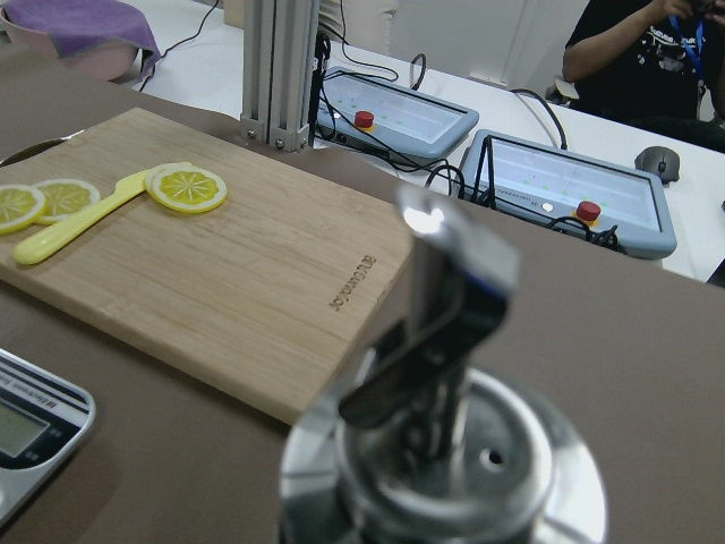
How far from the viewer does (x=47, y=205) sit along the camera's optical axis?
1.292 ft

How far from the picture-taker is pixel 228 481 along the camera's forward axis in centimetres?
27.9

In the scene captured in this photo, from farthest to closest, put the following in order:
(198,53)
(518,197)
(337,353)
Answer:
(198,53), (518,197), (337,353)

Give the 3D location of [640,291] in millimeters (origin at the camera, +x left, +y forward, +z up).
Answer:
(-248, 469, -19)

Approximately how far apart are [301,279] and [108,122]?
0.285 meters

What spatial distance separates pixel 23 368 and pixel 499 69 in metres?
2.335

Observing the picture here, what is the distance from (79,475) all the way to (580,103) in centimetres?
168.8

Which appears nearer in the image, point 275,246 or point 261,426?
point 261,426

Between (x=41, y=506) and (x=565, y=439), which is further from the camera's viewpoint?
(x=41, y=506)

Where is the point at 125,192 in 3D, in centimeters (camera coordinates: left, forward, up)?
(19.2, 42.1, 6.3)

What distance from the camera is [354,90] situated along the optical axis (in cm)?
92.1

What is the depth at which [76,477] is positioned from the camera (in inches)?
10.51

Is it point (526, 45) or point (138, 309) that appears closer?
point (138, 309)

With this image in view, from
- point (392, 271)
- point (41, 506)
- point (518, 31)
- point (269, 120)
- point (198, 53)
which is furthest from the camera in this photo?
point (518, 31)

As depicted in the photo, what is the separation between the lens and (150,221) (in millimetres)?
408

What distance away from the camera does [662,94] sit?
5.107 feet

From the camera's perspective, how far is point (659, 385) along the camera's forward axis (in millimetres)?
386

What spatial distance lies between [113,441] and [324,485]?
16.1 centimetres

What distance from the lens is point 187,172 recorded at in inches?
17.67

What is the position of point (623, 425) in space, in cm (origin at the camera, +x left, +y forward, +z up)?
(-17.5, 35.2, -10.4)

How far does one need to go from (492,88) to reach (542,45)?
1.263m

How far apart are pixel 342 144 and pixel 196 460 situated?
601 millimetres

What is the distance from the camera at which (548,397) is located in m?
0.360
